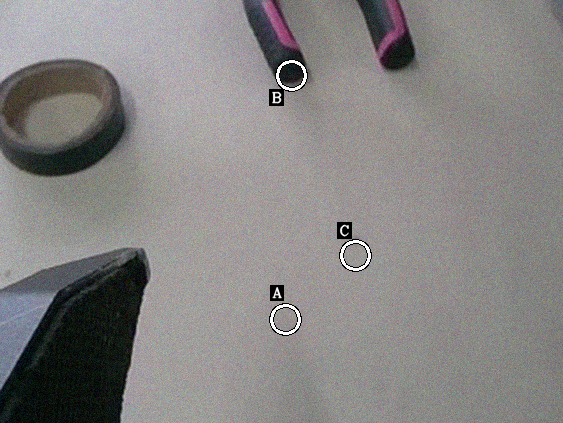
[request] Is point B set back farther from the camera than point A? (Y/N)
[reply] Y
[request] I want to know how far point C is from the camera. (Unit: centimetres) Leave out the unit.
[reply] 21.1
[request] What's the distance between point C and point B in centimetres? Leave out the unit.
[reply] 7.5
